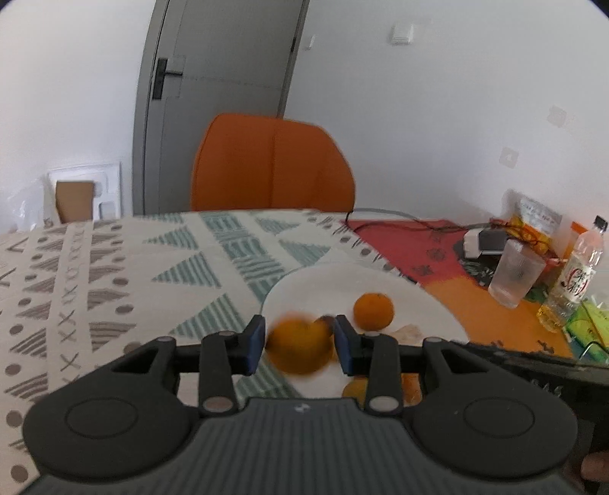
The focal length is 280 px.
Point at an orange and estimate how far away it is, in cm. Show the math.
Location: (373, 310)
Edge pixels: (353, 312), (394, 312)
Size in pixels = 394 - 353 = 41 px
Physical size ≈ 4.1 cm
Distance from the camera = focal length × physical size / size in pixels = 280 × 4.1 / 41 = 28.0 cm
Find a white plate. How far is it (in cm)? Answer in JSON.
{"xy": [316, 291], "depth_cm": 29.0}
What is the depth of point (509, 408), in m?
0.047
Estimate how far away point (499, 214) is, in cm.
66.0
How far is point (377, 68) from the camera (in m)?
0.956
